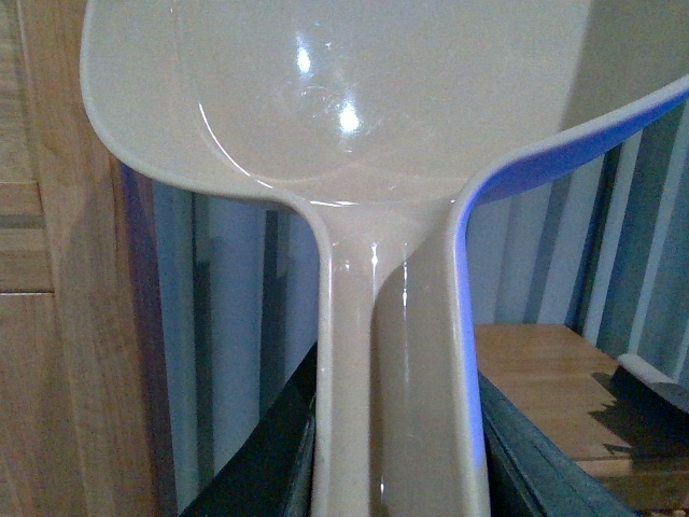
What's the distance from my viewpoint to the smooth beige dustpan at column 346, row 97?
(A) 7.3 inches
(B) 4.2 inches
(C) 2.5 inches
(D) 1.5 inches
A
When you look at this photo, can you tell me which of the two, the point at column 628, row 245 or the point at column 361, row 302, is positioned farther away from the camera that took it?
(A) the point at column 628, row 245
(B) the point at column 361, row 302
A
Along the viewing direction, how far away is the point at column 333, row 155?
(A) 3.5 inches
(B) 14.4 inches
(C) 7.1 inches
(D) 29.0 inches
C
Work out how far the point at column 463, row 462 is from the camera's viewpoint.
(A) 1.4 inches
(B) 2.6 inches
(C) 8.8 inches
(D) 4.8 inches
B
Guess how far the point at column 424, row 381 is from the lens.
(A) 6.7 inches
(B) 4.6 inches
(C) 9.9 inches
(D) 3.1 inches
D
